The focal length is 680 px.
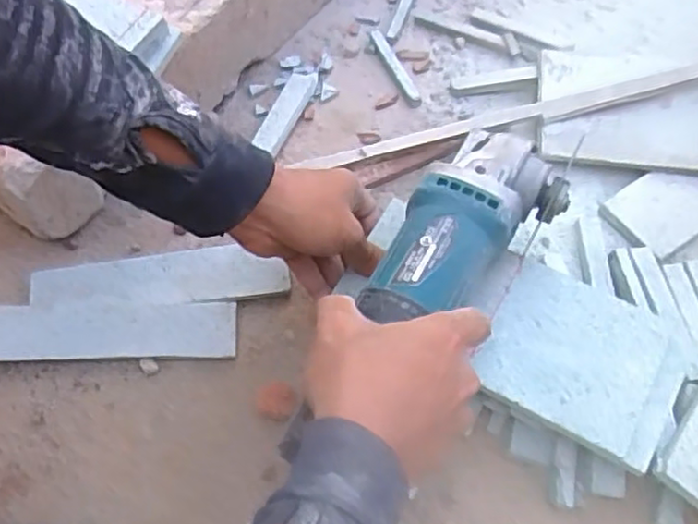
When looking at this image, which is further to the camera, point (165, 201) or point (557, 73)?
point (557, 73)

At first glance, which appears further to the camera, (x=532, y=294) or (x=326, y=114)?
(x=326, y=114)

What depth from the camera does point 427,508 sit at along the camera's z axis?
17.97 inches

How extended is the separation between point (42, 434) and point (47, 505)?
4.9cm

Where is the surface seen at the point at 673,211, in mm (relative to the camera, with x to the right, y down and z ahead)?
(251, -40, 565)

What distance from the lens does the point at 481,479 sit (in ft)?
1.534

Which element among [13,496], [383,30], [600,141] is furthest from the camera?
[383,30]

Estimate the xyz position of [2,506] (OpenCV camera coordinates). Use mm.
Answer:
(-235, 166, 444)

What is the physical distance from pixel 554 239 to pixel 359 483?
329 millimetres

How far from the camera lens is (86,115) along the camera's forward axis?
31.0 centimetres

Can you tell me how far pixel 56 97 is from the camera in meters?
0.295

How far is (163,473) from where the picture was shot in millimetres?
459

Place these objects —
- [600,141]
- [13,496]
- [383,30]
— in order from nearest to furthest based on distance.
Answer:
1. [13,496]
2. [600,141]
3. [383,30]

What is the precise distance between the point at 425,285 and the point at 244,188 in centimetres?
11.6

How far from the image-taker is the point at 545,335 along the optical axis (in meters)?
0.461

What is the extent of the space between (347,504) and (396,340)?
92mm

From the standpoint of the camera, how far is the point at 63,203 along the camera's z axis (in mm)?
499

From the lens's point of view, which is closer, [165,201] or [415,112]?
[165,201]

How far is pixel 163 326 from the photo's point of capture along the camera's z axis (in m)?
0.491

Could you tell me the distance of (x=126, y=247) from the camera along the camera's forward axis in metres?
0.543

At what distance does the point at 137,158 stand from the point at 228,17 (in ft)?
0.858

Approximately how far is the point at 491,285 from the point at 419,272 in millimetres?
99

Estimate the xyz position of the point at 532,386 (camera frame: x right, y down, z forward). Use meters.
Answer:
(0.113, 0.078, 0.445)
